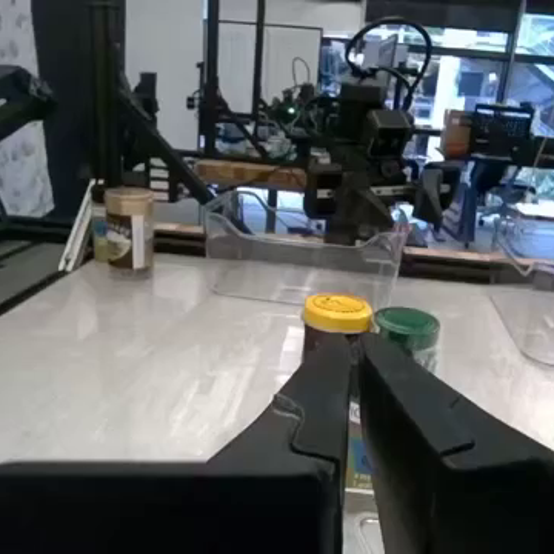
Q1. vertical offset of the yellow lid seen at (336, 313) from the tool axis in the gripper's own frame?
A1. down 0.084 meters

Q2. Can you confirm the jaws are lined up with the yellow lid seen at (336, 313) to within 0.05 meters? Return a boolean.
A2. false

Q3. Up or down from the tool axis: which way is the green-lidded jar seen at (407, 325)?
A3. down

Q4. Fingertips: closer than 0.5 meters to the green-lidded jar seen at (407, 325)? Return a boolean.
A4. true

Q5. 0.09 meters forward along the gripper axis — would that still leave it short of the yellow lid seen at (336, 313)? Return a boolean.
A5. true

